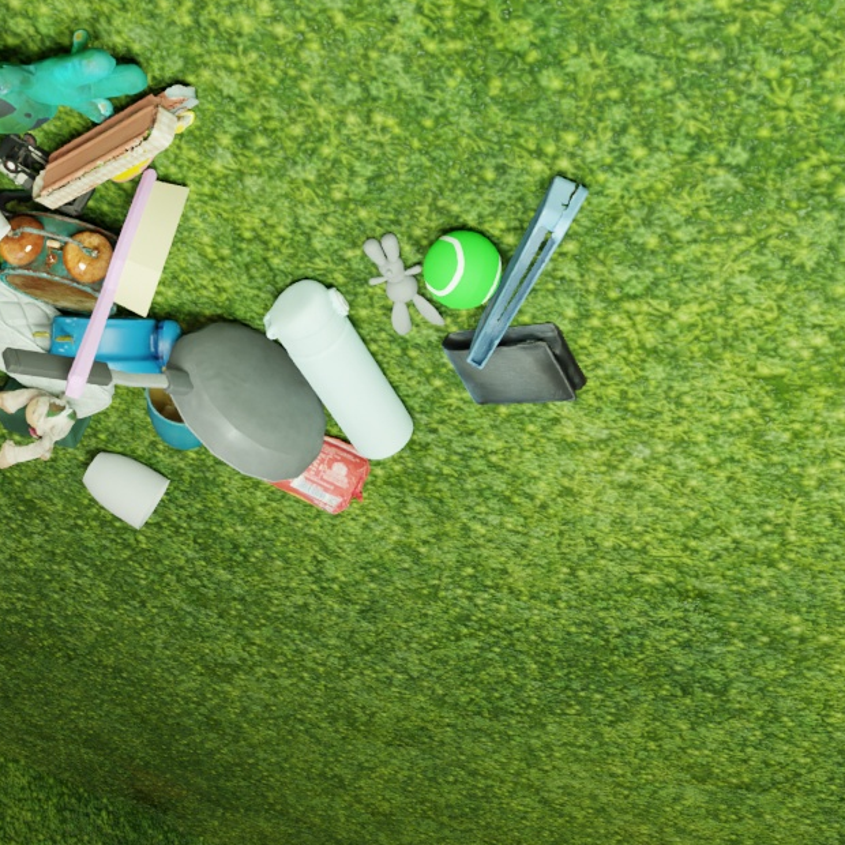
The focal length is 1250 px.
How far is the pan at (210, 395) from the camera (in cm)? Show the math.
Edges: (9, 348), (300, 474)
Actual size across the line of sight ≈ 29.0 cm
Size in the image = √((300 − 9)² + (474 − 348)²) = 317 px
Distance = focal length × actual size ÷ size in the image = 1250 × 29.0 ÷ 317 = 114.4 cm
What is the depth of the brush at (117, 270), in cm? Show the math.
Edges: (156, 174), (72, 400)
Actual size across the line of sight ≈ 20.8 cm
Size in the image = √((156 − 72)² + (400 − 174)²) = 241 px
Distance = focal length × actual size ÷ size in the image = 1250 × 20.8 ÷ 241 = 107.9 cm
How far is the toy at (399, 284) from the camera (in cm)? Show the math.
Edges: (367, 239), (406, 334)
Actual size across the line of sight ≈ 9.2 cm
Size in the image = √((406 − 367)² + (334 − 239)²) = 103 px
Distance = focal length × actual size ÷ size in the image = 1250 × 9.2 ÷ 103 = 111.7 cm
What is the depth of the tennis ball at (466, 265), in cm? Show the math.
Edges: (421, 269), (502, 269)
Actual size across the line of sight ≈ 6.7 cm
Size in the image = 502 − 421 = 81 px
Distance = focal length × actual size ÷ size in the image = 1250 × 6.7 ÷ 81 = 103.4 cm
